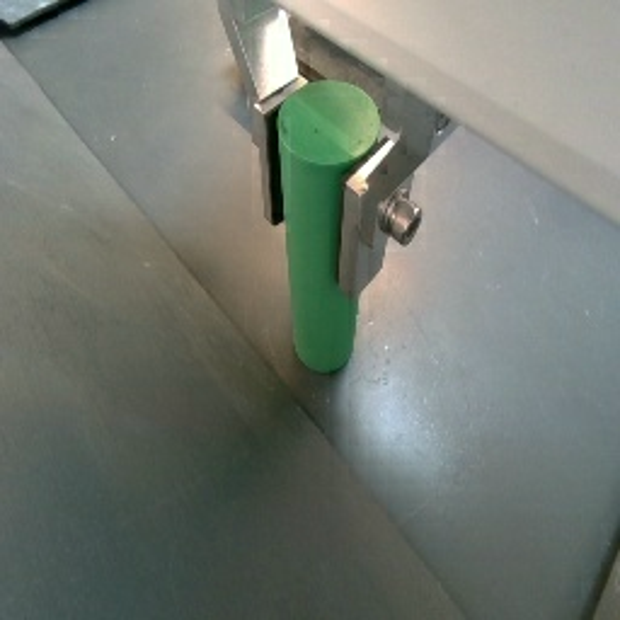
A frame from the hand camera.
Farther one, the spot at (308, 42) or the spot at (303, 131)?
the spot at (308, 42)
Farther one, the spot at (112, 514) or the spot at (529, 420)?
the spot at (529, 420)
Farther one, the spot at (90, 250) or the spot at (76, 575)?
the spot at (90, 250)
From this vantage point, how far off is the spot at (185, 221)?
approximately 0.239 m
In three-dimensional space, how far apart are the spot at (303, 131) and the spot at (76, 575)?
approximately 0.107 m
